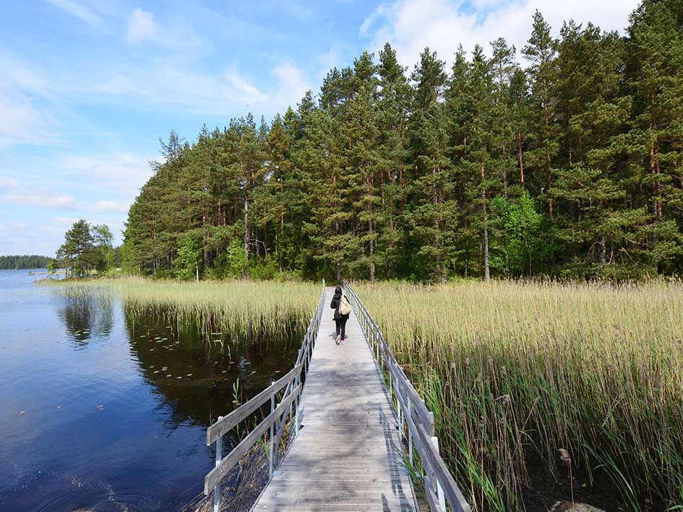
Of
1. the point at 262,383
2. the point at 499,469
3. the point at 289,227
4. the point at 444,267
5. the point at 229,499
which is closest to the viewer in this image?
the point at 499,469

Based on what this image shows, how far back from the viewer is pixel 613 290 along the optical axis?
41.8 ft

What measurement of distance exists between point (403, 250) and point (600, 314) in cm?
2285

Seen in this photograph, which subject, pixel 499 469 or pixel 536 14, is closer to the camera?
pixel 499 469

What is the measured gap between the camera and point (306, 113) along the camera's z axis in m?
43.6

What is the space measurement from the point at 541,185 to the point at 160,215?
47518mm

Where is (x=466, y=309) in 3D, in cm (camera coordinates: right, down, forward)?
(432, 185, 1168)

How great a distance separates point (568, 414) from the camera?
547 centimetres

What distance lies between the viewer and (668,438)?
4.06 metres

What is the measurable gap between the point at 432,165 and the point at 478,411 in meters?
22.1

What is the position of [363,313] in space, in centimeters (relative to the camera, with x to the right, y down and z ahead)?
(88, 230, 1343)

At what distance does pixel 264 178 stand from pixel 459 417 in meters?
37.5

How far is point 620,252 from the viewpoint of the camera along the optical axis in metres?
21.3

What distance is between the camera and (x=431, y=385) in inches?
247

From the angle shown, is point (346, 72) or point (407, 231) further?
point (346, 72)

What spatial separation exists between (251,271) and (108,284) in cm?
1998

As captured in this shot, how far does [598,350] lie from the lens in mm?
5988

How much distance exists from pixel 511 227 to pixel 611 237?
764 cm

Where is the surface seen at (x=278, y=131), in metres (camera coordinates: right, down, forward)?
(-7.17, -14.10, 38.22)

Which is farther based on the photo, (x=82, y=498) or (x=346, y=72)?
(x=346, y=72)

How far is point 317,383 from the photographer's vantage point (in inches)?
294

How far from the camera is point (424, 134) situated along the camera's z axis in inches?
1019

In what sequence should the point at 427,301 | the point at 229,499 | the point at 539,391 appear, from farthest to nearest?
the point at 427,301 > the point at 539,391 > the point at 229,499
